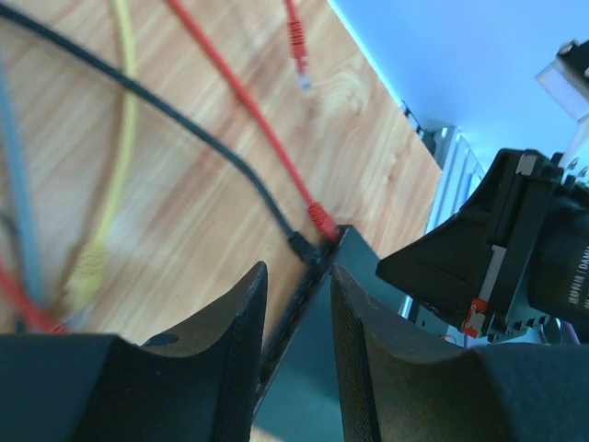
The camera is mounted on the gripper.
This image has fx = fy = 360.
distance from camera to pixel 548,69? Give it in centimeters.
18.2cm.
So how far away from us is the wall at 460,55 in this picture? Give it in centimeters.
38.3cm.
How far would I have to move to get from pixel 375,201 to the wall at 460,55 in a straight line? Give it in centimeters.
19.1cm.
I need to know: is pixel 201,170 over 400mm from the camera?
No.
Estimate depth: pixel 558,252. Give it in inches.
6.5in.
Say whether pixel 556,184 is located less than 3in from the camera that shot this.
No.
